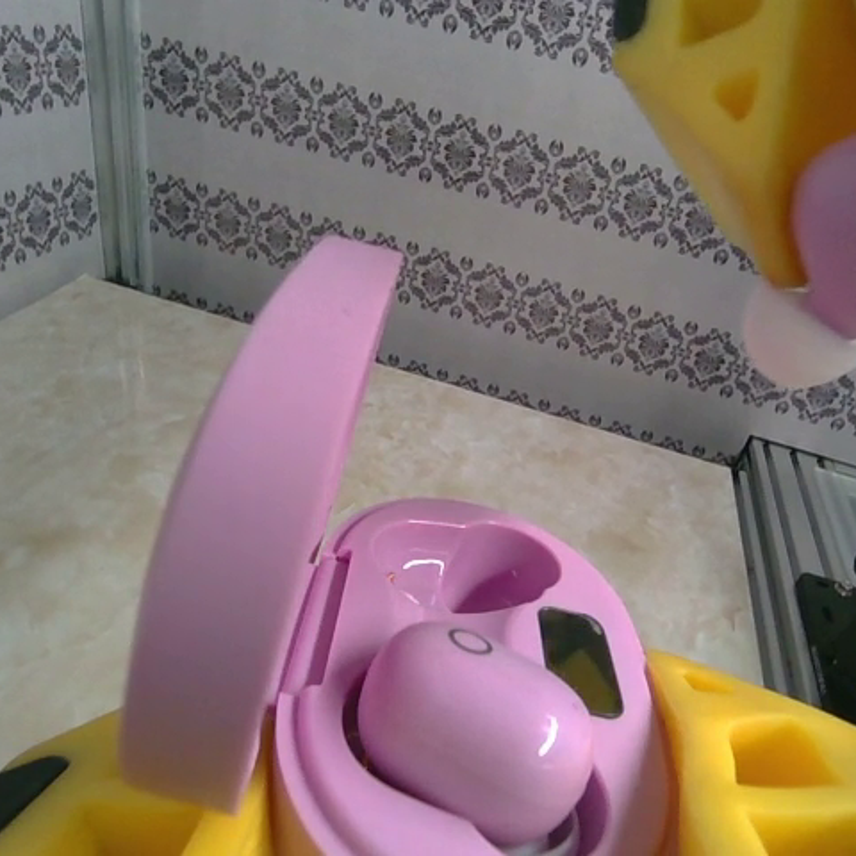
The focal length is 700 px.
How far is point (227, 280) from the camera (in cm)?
80.4
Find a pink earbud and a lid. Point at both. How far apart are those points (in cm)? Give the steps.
Pink earbud: pixel (469, 726), depth ≈ 5.9 cm
Lid: pixel (259, 477), depth ≈ 5.4 cm
Gap in the image plane ≈ 2.7 cm
Depth gap = 5.9 − 5.4 = 0.5 cm
Total distance = √(gap in the image plane² + depth gap²) = √(2.7² + 0.5²) = 2.7 cm
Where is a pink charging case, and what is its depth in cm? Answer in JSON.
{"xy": [266, 619], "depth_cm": 5.3}
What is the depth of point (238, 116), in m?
0.704
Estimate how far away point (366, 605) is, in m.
0.078
